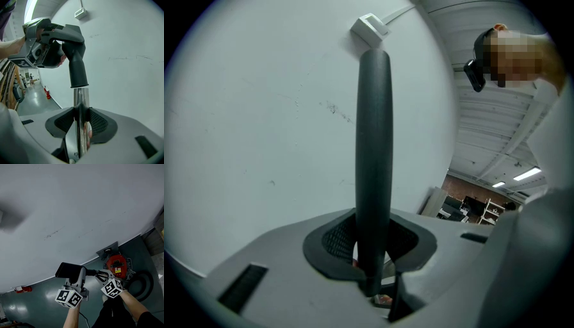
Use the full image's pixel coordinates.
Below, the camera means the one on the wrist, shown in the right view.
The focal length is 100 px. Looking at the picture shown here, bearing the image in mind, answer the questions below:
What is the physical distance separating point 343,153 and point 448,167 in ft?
6.310

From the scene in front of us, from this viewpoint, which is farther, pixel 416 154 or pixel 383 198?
pixel 416 154

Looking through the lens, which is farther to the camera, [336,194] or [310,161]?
[336,194]

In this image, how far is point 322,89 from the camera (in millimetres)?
160

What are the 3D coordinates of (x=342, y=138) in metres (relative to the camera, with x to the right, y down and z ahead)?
(-0.064, -0.060, 0.223)

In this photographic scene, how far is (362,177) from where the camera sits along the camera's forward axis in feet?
0.233

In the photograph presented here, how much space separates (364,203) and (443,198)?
0.997 m

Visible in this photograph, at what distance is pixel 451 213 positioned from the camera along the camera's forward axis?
236.0 cm

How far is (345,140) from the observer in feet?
0.748

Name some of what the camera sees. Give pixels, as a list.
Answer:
- black nozzle [374, 128]

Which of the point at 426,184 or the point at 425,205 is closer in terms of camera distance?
the point at 426,184

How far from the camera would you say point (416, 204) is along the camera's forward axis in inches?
29.75

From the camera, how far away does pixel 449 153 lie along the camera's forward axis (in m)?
1.219

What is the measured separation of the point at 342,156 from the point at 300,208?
0.554ft

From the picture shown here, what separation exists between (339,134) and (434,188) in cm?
127.5

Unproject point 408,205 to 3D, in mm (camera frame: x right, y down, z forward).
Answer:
(275, 304, 623)

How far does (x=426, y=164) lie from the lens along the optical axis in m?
0.631

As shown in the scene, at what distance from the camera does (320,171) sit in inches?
8.24
